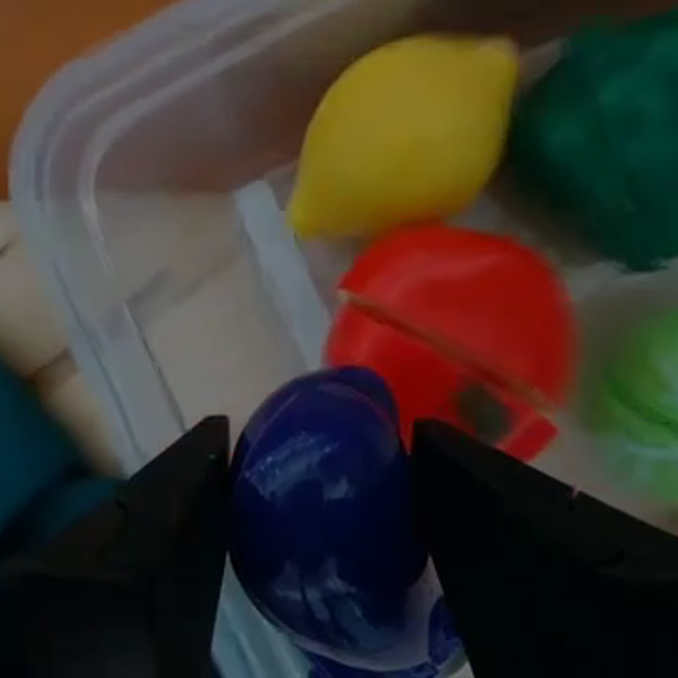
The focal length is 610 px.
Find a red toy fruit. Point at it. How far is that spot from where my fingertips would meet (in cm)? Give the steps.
Where the fingertips would meet: at (324, 451), depth ~ 11.0 cm
Red toy fruit: at (454, 319), depth ~ 12.1 cm
Ahead = object depth - fingertip depth = 12.1 - 11.0 = 1.1 cm
Right of the fingertips ~ 2.7 cm
Down from the fingertips ~ -2.4 cm
Distance = sqrt(ahead**2 + right**2 + down**2) = sqrt(1.1**2 + 2.7**2 + (-2.4)**2) = 3.8 cm
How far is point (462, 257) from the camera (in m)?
0.124
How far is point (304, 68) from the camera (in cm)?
14.0
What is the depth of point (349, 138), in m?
0.137
